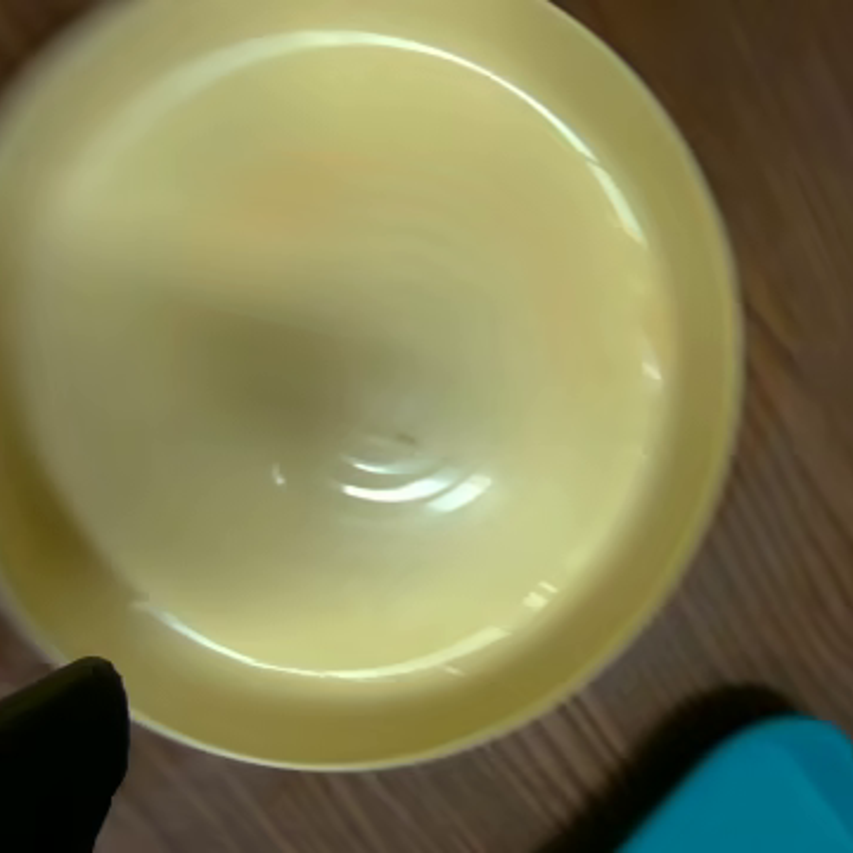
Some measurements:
Along the approach direction, how far is the turquoise tray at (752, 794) past the fingertips?
11.4 centimetres.
Along the approach direction, how far must the gripper still advance to reach the pale yellow plate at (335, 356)?
11.4 centimetres.
Left or right: which way must the jaws travel to line up with the turquoise tray?
Right.
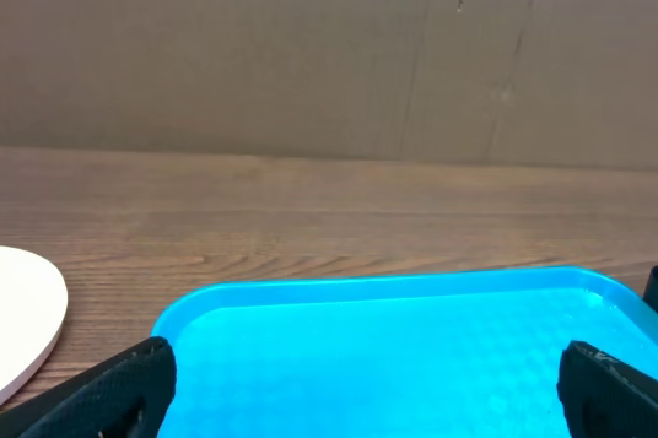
Along the approach direction, how far is the plates at (10, 317) past the fingertips?
15.1 centimetres.
Left or right: which way must the jaws travel to line up with the plates at (10, 317)?
Left.
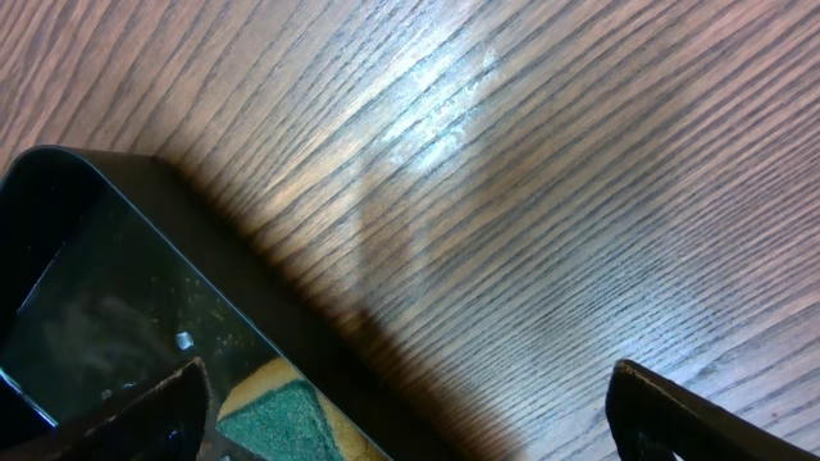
Along the approach direction, how far is the black tray at (104, 282) past the fingertips?
10.1 centimetres.
Left or right: which way must the jaws travel to line up with the black tray at (104, 282)?
Left.
